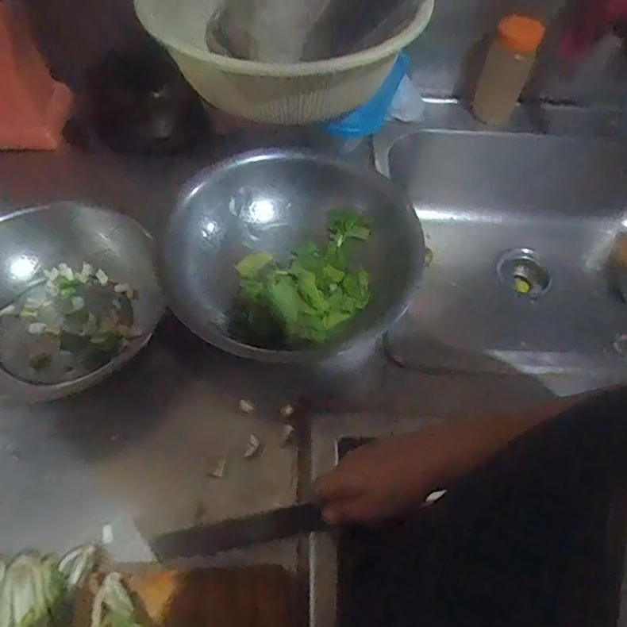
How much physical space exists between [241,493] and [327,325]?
216mm

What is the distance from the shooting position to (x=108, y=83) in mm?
754

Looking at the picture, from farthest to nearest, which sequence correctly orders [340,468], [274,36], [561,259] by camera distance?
[561,259]
[274,36]
[340,468]

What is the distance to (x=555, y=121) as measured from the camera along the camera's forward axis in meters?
0.92

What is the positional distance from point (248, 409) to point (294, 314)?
0.12 meters

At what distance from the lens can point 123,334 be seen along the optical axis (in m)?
0.60

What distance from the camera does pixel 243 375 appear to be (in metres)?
0.59

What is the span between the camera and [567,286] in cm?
94.9

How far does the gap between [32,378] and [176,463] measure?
19.4cm

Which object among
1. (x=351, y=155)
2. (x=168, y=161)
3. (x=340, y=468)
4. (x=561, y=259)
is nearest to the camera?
(x=340, y=468)

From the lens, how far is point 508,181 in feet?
3.08

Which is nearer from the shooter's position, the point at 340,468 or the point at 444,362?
the point at 340,468

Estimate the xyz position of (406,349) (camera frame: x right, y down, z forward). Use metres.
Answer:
(0.114, 0.044, 0.603)

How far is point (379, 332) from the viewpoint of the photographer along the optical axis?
0.60m

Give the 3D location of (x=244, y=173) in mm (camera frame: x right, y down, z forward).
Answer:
(-92, -188, 660)

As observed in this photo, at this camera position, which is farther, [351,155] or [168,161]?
[168,161]

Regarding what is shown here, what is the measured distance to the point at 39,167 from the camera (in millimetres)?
781

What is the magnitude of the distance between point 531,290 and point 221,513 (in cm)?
72.4

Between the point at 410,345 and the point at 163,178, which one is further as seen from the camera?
the point at 163,178

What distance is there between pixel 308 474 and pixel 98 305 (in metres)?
0.34

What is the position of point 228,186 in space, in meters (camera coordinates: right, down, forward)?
(-0.113, -0.171, 0.661)

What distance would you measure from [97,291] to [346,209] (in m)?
0.34

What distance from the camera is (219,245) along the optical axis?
662 millimetres
